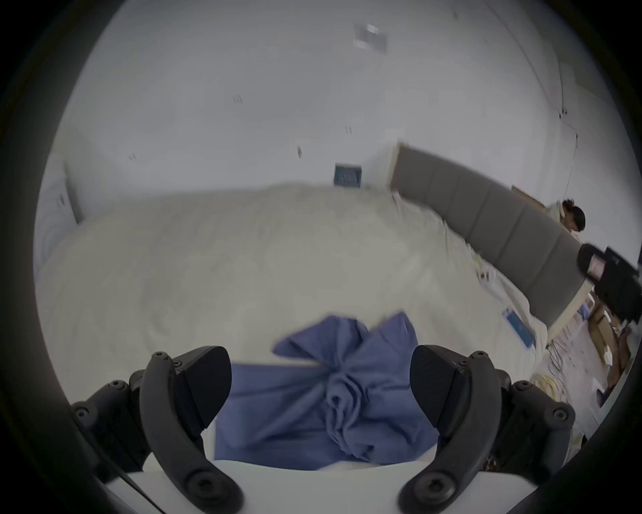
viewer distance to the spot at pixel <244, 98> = 0.665 meters
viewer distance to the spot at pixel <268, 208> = 0.695 meters
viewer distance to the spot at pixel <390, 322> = 0.337 meters
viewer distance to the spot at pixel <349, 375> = 0.254 meters
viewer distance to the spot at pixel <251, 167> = 0.909 meters
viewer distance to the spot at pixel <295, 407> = 0.214 meters
